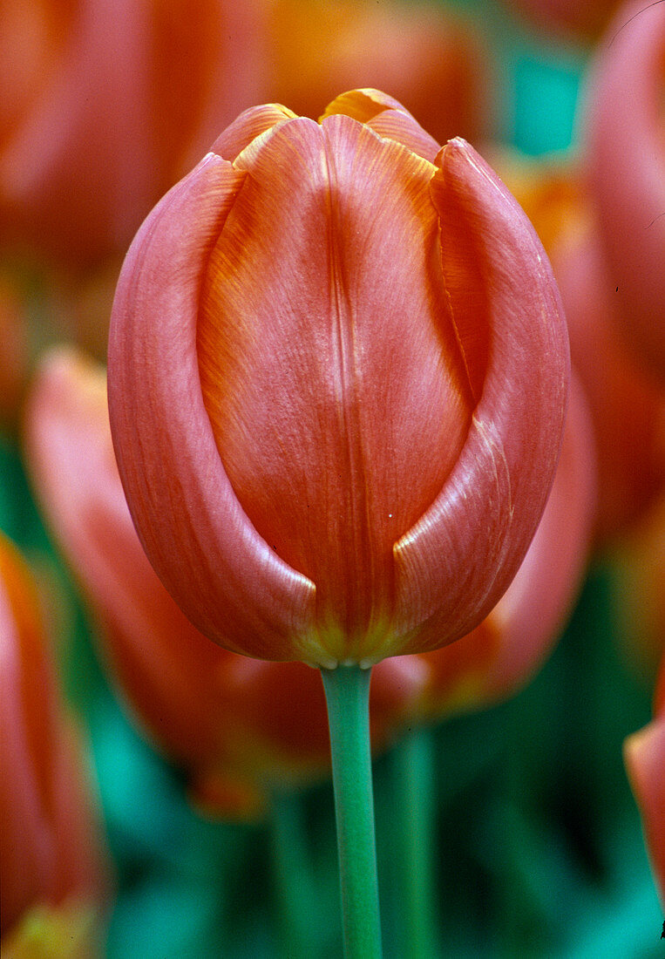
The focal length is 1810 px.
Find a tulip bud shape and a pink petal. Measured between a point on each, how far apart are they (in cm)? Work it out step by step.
Tulip bud shape: pixel (335, 387), depth ≈ 19.9 cm
Pink petal: pixel (333, 361), depth ≈ 19.9 cm
Gap in the image plane ≈ 0.3 cm
Depth gap = 19.9 - 19.9 = 0.0 cm
Distance = √(gap in the image plane² + depth gap²) = √(0.3² + 0.0²) = 0.3 cm
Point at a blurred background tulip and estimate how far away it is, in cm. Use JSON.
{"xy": [159, 642], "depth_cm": 26.7}
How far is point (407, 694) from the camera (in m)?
0.272
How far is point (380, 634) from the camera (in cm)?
20.7
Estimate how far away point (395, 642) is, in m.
0.208
